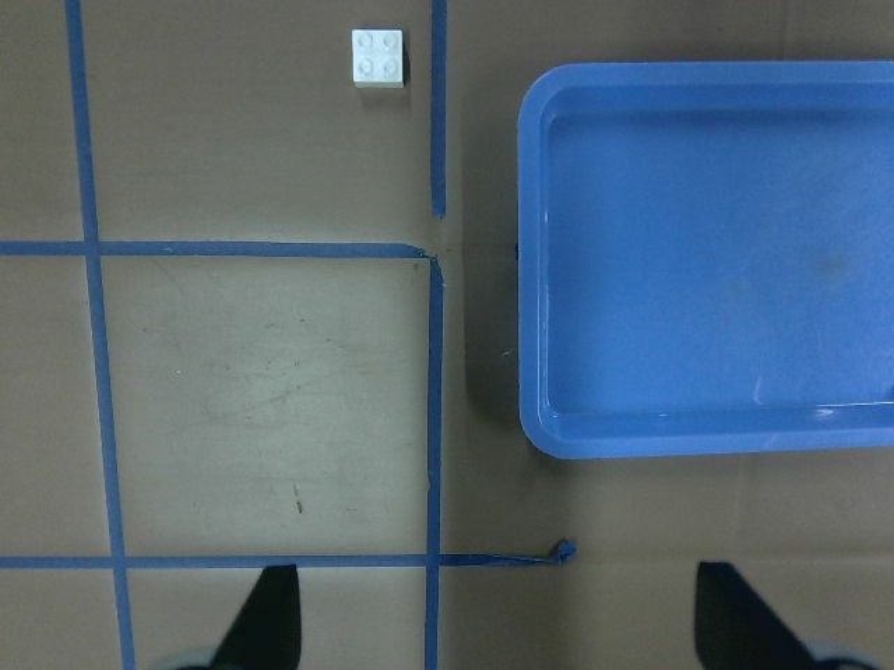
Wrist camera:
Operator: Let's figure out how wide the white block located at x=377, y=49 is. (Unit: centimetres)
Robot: around 3.1 centimetres
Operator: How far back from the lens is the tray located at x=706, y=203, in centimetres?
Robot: around 46.1 centimetres
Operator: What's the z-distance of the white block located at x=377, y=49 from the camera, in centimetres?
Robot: around 42.5 centimetres
